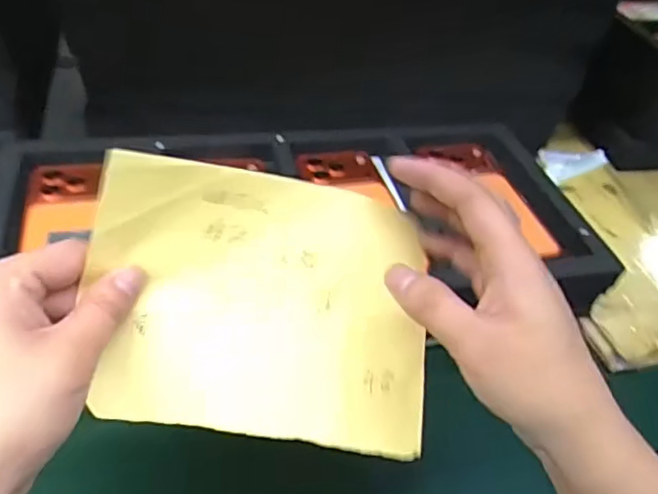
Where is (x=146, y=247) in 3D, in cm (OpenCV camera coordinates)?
(-8.4, 0.0, 27.0)

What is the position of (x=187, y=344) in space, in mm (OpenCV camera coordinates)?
(-68, 47, 283)

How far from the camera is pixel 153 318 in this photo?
0.276 metres

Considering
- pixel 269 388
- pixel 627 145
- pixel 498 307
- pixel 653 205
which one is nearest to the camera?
pixel 498 307

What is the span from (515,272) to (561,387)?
53mm

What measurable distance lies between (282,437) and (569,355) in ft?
0.451

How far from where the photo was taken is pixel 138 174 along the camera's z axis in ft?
0.835

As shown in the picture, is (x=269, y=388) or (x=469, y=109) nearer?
(x=269, y=388)

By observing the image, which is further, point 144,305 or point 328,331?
point 328,331

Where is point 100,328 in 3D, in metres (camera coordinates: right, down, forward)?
(-0.095, 0.034, 0.242)

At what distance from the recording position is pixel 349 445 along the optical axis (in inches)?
11.70

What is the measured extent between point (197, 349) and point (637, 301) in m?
0.453

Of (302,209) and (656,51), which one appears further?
(656,51)

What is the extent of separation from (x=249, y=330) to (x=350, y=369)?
5.7cm

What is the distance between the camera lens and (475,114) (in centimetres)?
69.8

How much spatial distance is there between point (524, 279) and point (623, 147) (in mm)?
642

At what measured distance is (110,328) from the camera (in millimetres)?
250

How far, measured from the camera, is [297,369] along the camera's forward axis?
0.299m

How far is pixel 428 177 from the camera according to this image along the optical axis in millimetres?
298

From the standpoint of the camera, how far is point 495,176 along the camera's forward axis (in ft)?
1.882

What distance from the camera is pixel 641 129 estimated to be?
78.3 centimetres

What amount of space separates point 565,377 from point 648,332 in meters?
0.361

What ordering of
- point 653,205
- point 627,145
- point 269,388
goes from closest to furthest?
point 269,388
point 653,205
point 627,145
